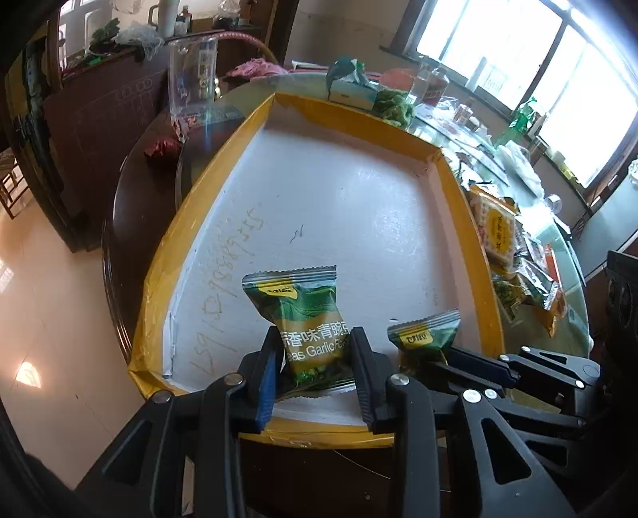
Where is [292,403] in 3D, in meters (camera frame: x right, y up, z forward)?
(-0.013, -0.077, 0.126)

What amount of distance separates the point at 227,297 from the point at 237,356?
0.038 meters

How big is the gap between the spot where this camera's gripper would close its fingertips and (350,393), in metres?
0.047

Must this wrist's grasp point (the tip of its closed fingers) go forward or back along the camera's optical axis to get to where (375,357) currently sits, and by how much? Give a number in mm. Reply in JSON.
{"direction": "back", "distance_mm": 37}

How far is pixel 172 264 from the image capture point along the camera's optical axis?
126 millimetres

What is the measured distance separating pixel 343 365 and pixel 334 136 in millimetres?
271

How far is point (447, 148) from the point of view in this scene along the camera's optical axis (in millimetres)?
425

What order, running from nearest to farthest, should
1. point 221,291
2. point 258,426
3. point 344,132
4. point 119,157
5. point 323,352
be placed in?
point 258,426
point 323,352
point 221,291
point 344,132
point 119,157

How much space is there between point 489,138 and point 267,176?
36.87 inches

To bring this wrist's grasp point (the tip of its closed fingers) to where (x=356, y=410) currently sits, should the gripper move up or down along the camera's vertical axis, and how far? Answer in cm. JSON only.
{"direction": "down", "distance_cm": 5.1}

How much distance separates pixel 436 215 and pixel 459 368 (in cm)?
18.5

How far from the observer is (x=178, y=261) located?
13.5cm

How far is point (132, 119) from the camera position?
27.31 inches

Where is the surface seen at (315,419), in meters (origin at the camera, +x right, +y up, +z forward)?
(-0.001, -0.087, 0.123)

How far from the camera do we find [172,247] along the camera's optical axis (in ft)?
0.405

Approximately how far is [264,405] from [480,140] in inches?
35.27

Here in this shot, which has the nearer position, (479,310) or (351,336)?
(351,336)

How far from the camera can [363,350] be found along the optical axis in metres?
0.098

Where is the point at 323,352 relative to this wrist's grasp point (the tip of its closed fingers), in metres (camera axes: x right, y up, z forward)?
(0.004, -0.002, -0.026)

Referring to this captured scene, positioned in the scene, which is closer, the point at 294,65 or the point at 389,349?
the point at 389,349

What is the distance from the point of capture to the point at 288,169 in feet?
0.736

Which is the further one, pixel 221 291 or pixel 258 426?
pixel 221 291

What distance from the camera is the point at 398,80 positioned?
596mm

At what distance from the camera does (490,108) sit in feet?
3.376

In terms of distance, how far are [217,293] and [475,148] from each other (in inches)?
27.86

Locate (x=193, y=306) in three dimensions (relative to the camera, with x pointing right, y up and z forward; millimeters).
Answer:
(-78, -23, 141)

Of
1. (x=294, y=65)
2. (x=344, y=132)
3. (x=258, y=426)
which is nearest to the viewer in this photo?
(x=258, y=426)
